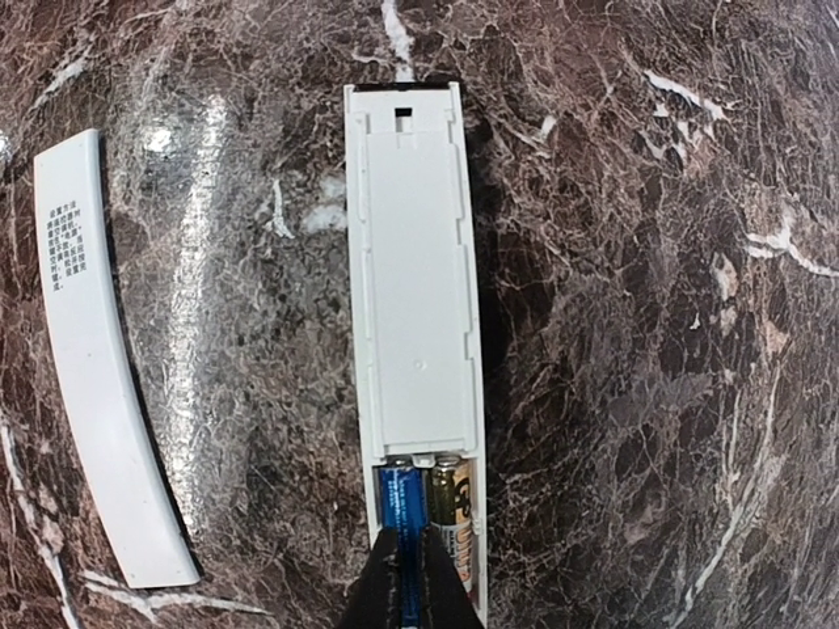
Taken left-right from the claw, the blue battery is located 2mm to the left.
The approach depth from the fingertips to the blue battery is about 10mm.
